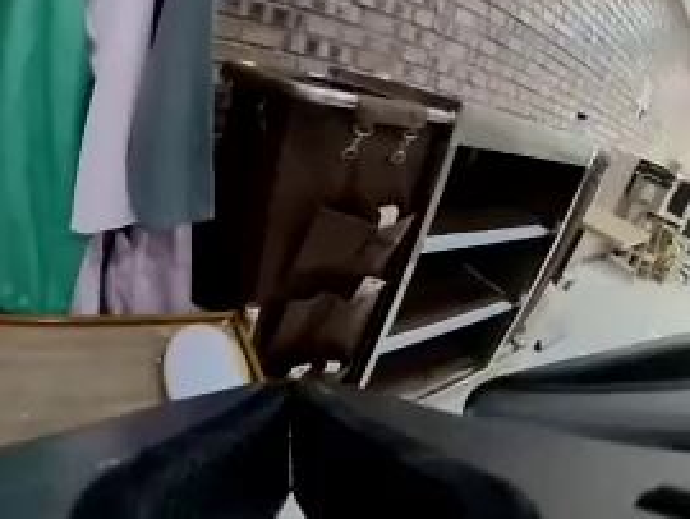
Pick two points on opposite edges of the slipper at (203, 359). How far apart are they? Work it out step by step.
Physical span ≈ 10.4 cm
Endpoints: (165, 368), (238, 352)
Span in pixels = √((238 - 165)² + (368 - 352)²) = 75 px
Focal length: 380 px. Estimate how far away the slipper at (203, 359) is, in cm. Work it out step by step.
Depth = focal length × physical span / span in pixels = 380 × 10.4 / 75 = 52.7 cm
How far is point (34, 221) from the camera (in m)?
0.467
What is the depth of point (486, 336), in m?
1.326
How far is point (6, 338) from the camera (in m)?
0.469
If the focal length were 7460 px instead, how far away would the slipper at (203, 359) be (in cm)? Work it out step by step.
Depth = focal length × physical span / span in pixels = 7460 × 10.4 / 75 = 1034.5 cm
